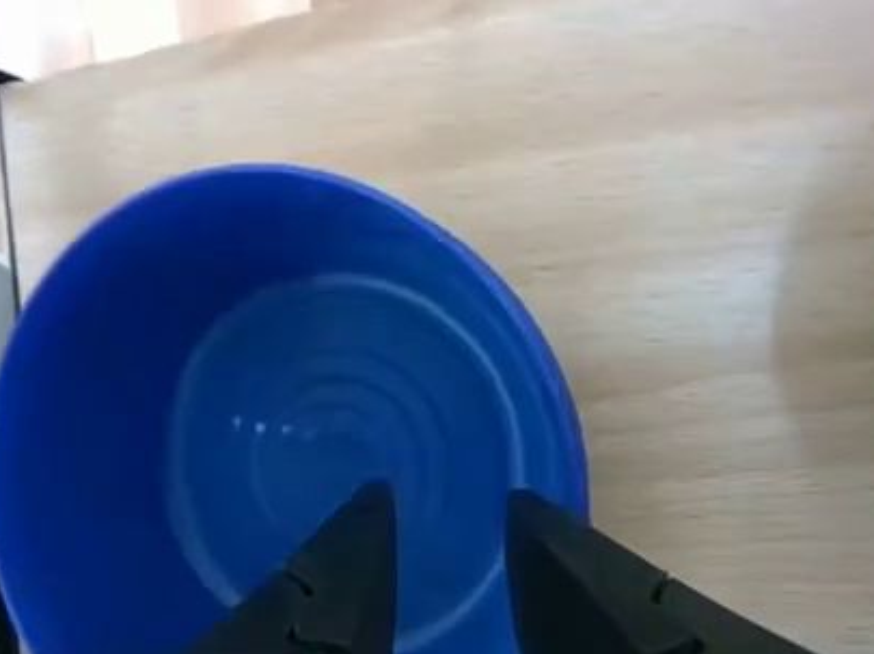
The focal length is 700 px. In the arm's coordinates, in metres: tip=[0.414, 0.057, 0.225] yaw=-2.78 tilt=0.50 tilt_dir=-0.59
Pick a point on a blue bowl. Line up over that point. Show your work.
Blue bowl: pixel (272, 348)
Where the gripper would land: (516, 484)
Error right in the picture ≈ -0.054 m
Error up in the picture ≈ 0.033 m
Picture right, in the arm's axes = (cos(yaw), sin(yaw)) = (cos(-2.78), sin(-2.78)) = (-0.935, -0.354)
Picture up, in the arm's axes = (-sin(yaw), cos(yaw)) = (0.354, -0.935)
Move = error right * picture right + error up * picture up = -0.054 * (-0.935, -0.354) + 0.033 * (0.354, -0.935) = (0.062, -0.012) m
New position = tip + move = (0.414, 0.057) + (0.062, -0.012) = (0.476, 0.045) m
Length of the move = sqrt(0.062^2 + (-0.012)^2) = 0.063 m
Lined up before moving (within 0.02 m)? 0.063 >= 0.02, so no
